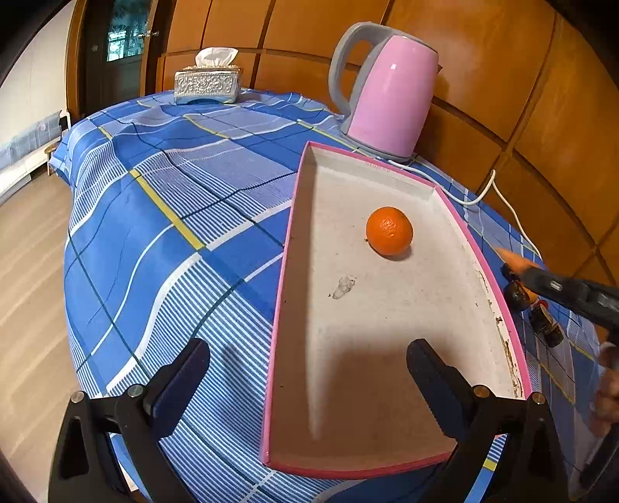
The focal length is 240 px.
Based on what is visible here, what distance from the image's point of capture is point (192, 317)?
0.132 m

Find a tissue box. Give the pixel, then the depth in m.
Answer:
[207,83], 0.409 m

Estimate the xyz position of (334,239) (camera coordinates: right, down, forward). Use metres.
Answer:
(0.022, -0.024, 0.191)

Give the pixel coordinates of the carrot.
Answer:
[517,260]

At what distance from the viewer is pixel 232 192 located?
20.3cm

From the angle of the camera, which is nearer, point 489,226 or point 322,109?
point 489,226

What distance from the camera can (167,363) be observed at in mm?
133

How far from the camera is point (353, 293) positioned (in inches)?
6.21

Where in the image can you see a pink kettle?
(391, 97)

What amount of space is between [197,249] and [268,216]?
0.215ft

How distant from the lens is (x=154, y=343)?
5.43 inches

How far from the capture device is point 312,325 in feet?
0.444

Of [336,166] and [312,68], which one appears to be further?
[312,68]

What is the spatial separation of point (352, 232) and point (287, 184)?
8.8cm

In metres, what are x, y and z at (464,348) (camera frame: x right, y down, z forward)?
(0.122, 0.062, 0.148)

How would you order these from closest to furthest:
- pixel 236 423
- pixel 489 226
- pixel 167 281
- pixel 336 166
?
pixel 236 423, pixel 167 281, pixel 336 166, pixel 489 226

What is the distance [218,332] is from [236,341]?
0.48 inches

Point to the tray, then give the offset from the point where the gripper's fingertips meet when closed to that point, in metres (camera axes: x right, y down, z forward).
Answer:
(279, 310), offset (-0.012, -0.017, -0.027)

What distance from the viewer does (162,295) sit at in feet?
0.454

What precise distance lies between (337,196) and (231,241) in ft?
0.411

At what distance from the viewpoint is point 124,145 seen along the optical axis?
9.29 inches
